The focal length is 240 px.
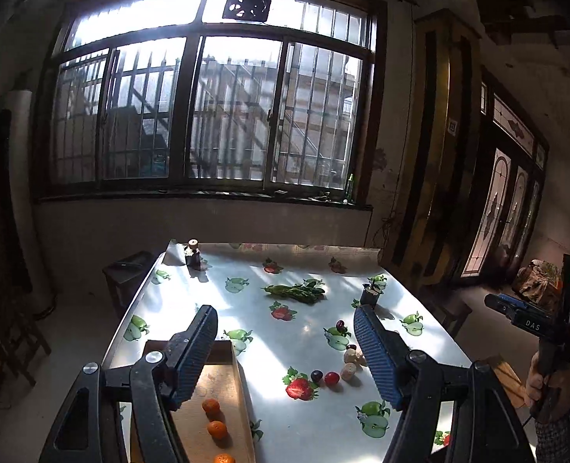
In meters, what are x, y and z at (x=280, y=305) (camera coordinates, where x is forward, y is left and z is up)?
(0.688, 0.012, -0.219)

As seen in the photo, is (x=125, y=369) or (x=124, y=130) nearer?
(x=125, y=369)

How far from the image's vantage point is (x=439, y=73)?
1121 mm

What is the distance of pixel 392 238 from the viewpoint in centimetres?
175.4

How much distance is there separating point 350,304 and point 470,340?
1.784 meters

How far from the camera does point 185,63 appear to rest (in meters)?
1.201

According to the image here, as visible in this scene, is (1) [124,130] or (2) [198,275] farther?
(1) [124,130]

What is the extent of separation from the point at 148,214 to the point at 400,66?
6.783 feet

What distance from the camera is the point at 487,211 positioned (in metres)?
2.069

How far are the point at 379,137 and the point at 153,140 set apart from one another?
156.3cm

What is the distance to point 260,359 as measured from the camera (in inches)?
19.02

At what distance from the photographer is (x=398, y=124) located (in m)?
1.473

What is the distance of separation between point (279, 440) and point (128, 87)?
1.955m

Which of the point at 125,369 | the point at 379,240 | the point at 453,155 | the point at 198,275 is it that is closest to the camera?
the point at 125,369

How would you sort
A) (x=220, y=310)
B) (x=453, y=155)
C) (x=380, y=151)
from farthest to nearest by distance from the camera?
(x=380, y=151), (x=453, y=155), (x=220, y=310)

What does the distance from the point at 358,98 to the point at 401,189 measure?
752 mm

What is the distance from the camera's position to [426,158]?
54.79 inches

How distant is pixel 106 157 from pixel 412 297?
201.0 cm

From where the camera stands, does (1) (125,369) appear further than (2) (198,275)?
No

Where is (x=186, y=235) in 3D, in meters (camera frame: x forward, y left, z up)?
(1.478, 0.644, -0.023)

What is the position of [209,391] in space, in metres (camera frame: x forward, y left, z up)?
(0.378, 0.151, -0.313)

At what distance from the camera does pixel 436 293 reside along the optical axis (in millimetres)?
1343

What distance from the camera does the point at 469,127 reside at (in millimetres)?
1189
